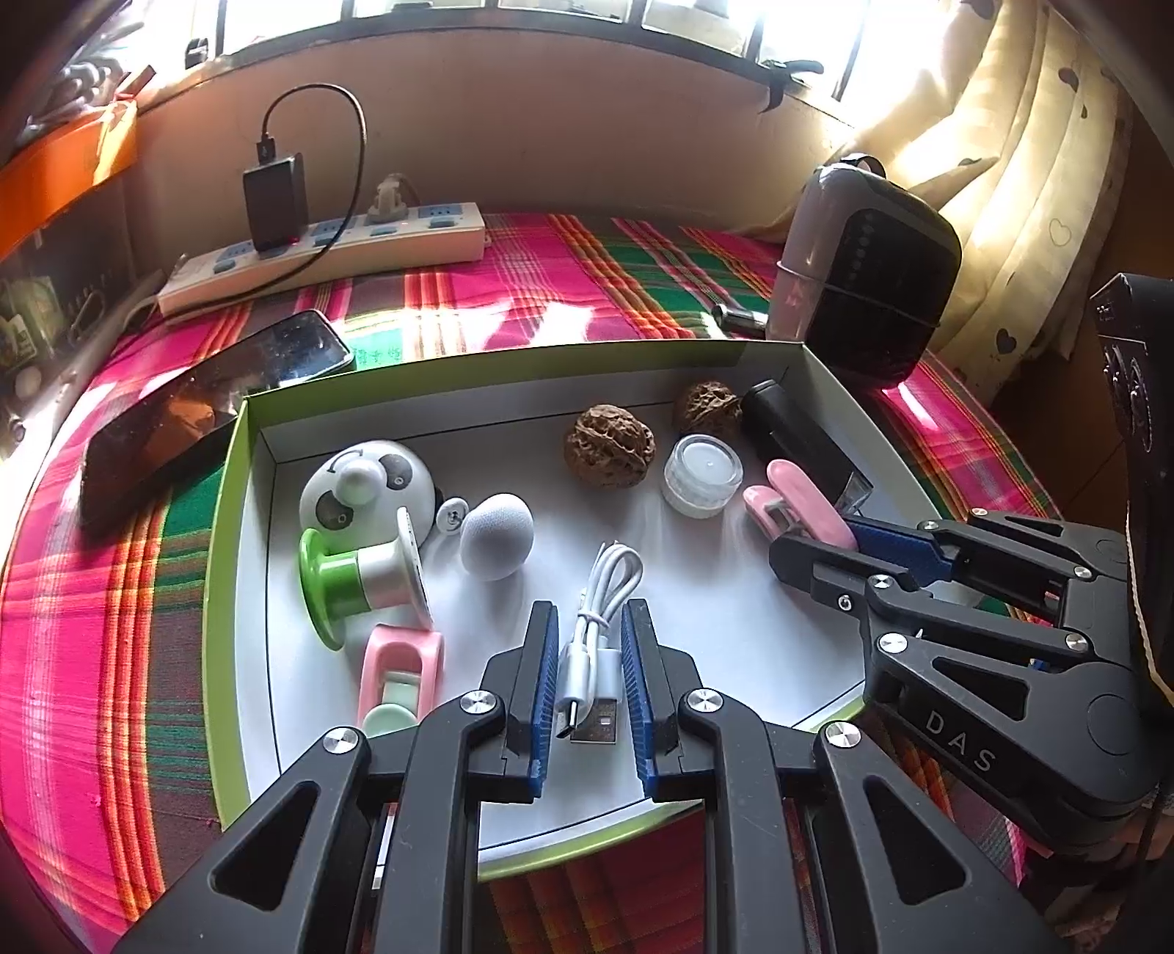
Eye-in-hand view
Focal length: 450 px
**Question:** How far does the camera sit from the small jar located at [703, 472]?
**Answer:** The small jar located at [703, 472] sits about 15.3 cm away.

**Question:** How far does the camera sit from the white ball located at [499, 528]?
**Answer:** The white ball located at [499, 528] sits about 12.0 cm away.

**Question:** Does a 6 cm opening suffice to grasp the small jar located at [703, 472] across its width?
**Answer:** yes

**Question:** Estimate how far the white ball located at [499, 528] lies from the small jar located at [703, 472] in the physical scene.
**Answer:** Around 7.4 cm, point to point.

